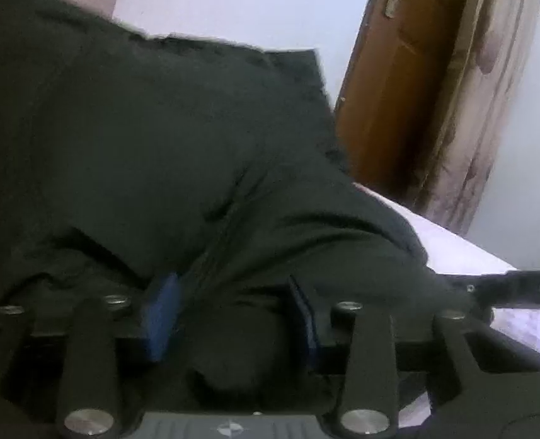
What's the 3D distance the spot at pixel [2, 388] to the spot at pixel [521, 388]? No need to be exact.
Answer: roughly 86 mm
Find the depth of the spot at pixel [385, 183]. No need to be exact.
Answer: 1400 mm or so.
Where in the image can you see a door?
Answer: [430, 5]
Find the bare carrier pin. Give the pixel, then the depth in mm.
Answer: I'd need a view that shows the bare carrier pin, and this one doesn't.
